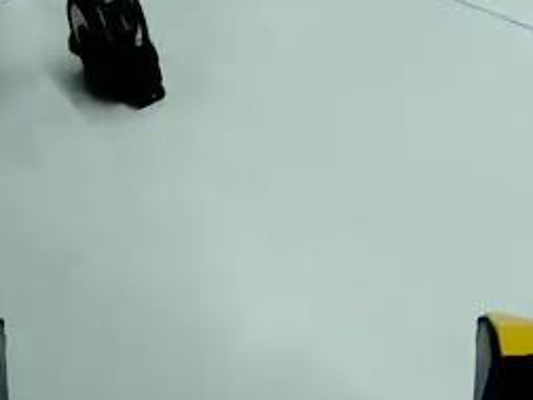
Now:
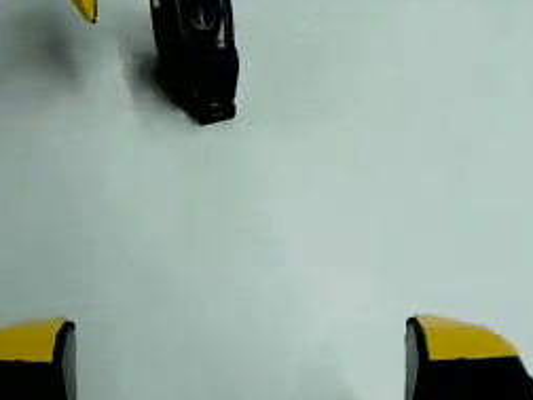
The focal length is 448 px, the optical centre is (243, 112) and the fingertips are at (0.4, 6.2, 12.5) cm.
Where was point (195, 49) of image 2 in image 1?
[120, 50]
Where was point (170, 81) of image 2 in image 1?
[98, 85]
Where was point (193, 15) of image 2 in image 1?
[117, 23]
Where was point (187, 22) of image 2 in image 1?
[112, 29]
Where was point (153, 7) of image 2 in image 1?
[75, 26]
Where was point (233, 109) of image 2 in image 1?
[163, 90]
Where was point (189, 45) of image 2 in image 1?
[115, 48]
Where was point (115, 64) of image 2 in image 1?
[47, 82]
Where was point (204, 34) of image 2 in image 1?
[127, 36]
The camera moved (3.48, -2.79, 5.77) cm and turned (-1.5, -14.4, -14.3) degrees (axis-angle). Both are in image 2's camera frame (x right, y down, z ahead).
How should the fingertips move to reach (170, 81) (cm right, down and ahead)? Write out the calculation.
Match in image 1: (98, 85)
Lens distortion: small
With the camera's turn undone = (98, 85) rotated by (1.5, 14.4, 14.3) degrees = (226, 55)
Disparity in x = 226 - 170 = 56 px
Pixels from centre = 226 - 243 = -17 px
Depth = (focal length * move right - pixels from centre * move ahead) / disparity = (448 * 3.48 - (-17) * 5.77) / 56 = (1559.04 - (-98.09)) / 56 = 1657.13 / 56 = 29.6 cm
Right of the camera = (x - centre x) * depth / focal length = (170 - 243) * 29.6 / 448 = -4.8 cm
Down from the camera = (y - centre y) * depth / focal length = (81 - 112) * 29.6 / 448 = -2.0 cm
Offset = (right, down, depth) - fingertips = (-4.8, -2.0, 29.6) - (0.4, 6.2, 12.5) = (-5.2, -8.2, 17.1) cm
Between the fingers? no
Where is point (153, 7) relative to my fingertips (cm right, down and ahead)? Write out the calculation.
Match in image 1: (75, 26)
Lens distortion: too large to triangulate
Depth by eye ≈ 29.6 cm
Right of the camera ≈ -6.2 cm
Down from the camera ≈ -7.2 cm
Offset = (right, down, depth) - fingertips = (-6.2, -7.2, 29.6) - (0.4, 6.2, 12.5) = (-6.6, -13.4, 17.1) cm
Between the fingers? no
